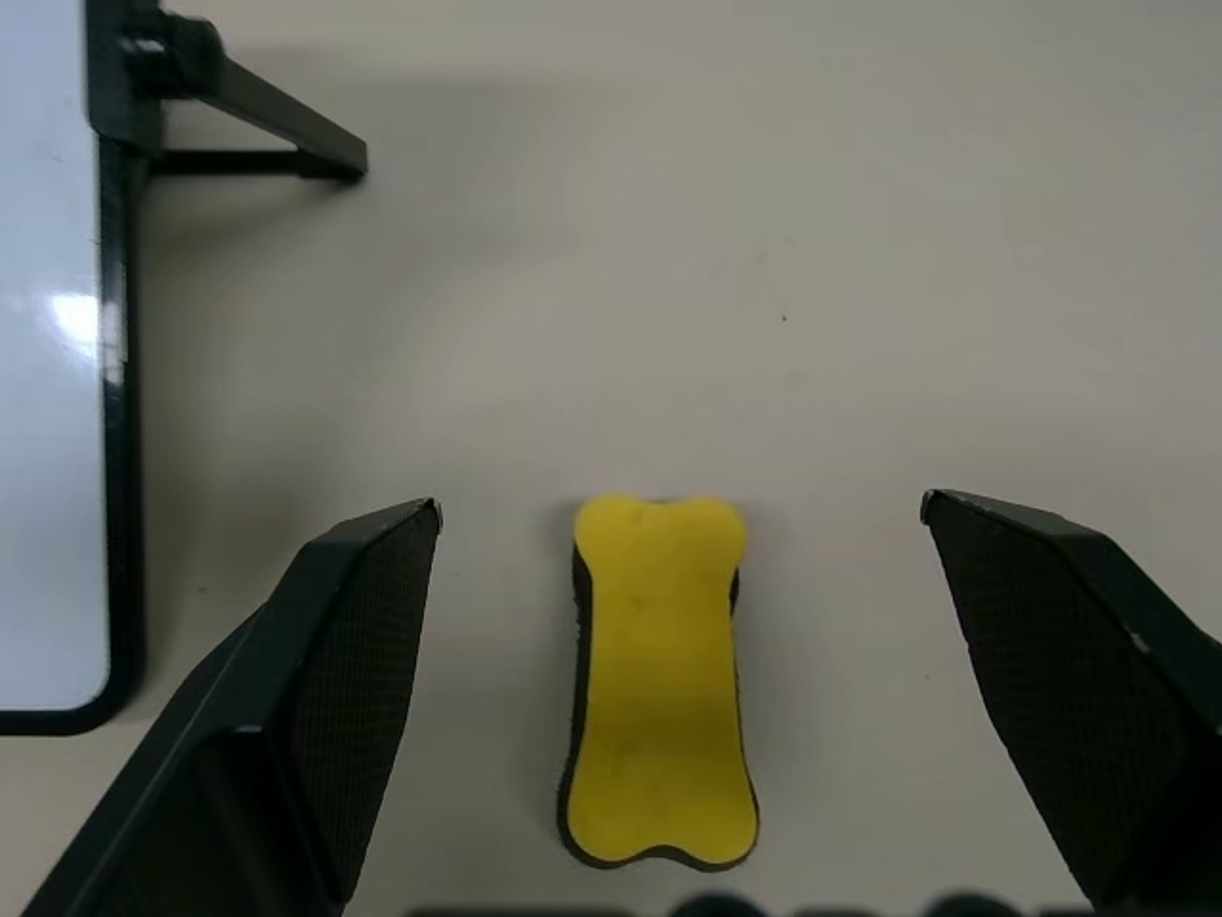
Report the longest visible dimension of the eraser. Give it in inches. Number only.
2.5
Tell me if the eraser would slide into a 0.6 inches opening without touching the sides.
no
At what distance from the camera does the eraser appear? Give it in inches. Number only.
5.5
